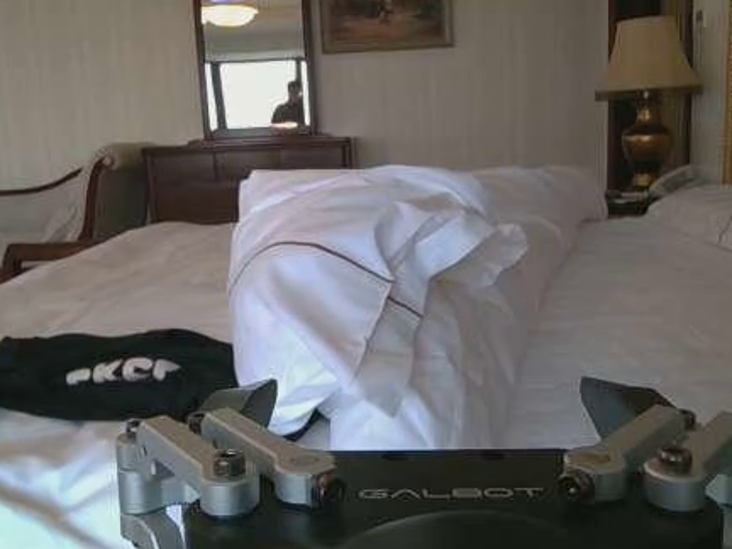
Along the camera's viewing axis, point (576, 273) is one hundred forty-eight centimetres out.
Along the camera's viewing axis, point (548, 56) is three hundred eighty-five centimetres out.
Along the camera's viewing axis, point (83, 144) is four hundred thirteen centimetres out.
